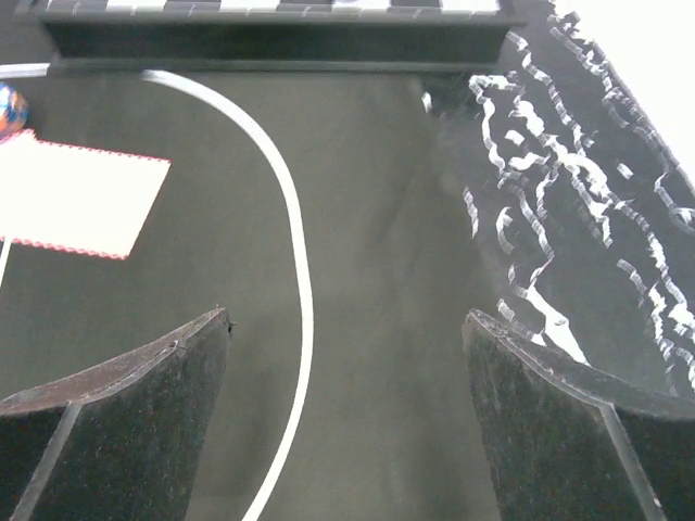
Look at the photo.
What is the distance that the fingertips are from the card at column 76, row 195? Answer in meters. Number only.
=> 0.184
